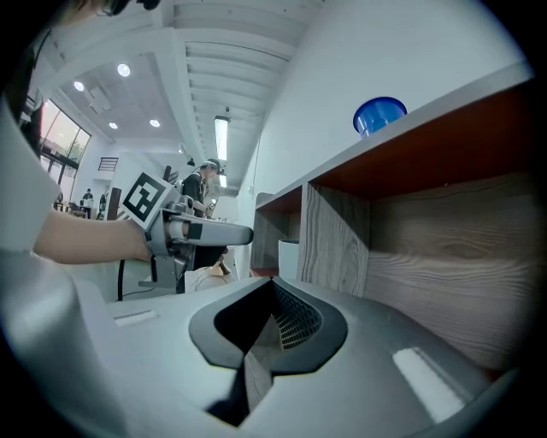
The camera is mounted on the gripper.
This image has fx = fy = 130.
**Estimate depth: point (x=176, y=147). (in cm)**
about 315.6 centimetres

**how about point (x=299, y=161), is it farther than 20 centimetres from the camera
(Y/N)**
Y

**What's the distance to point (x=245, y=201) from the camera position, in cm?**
about 182.4 centimetres

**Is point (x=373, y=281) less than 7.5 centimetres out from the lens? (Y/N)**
N

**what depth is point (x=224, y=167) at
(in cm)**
about 340.4 centimetres

